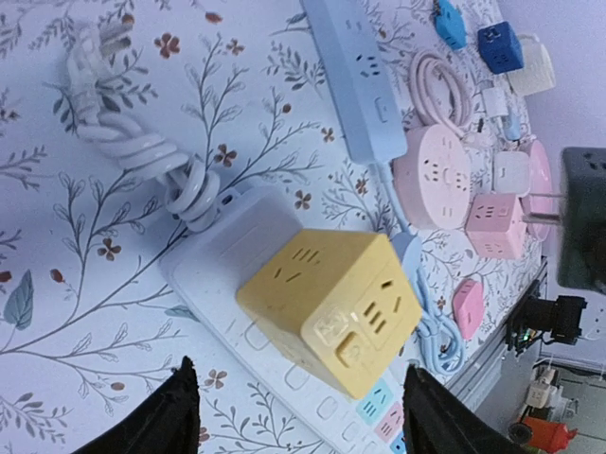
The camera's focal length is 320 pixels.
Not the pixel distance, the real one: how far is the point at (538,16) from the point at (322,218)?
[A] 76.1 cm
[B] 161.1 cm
A
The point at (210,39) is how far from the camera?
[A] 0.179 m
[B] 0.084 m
A
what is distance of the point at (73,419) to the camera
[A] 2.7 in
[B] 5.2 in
B
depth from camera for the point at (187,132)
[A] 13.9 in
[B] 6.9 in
B
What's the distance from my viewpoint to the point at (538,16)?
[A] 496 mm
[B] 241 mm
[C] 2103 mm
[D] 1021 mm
A
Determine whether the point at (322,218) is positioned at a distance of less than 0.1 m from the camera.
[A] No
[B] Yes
A
